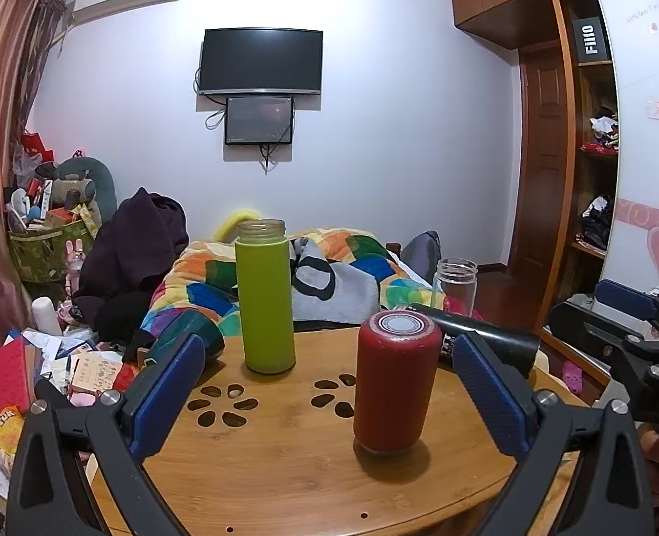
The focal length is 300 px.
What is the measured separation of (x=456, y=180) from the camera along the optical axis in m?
2.068

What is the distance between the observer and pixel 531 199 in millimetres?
2030

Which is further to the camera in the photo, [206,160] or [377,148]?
[377,148]

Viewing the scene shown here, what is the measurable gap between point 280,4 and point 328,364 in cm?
207.4

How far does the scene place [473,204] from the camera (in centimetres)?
217.1

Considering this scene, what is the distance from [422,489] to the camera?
0.612 feet

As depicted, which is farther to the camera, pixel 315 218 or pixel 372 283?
pixel 315 218

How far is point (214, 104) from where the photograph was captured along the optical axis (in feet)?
4.983

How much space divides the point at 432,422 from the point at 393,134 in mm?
1918

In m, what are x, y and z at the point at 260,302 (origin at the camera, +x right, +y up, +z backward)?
(-0.077, -0.039, -0.326)

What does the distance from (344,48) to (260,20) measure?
58.6 cm

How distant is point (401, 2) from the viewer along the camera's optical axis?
1.488 m

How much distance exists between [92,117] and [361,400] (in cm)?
218.3

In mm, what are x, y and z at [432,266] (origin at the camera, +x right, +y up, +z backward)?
(686, 6, -1932)

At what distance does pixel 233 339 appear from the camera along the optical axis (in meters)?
0.427

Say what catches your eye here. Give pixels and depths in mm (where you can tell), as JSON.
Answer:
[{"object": "red cup", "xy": [396, 382], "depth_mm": 190}, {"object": "round bamboo table", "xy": [280, 480], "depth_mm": 201}, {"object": "colourful quilt", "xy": [365, 245], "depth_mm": 1080}, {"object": "green cup", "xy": [264, 296], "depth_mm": 324}, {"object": "wardrobe", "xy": [588, 152]}]

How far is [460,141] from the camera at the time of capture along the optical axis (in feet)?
6.450

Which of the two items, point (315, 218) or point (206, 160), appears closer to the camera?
point (206, 160)
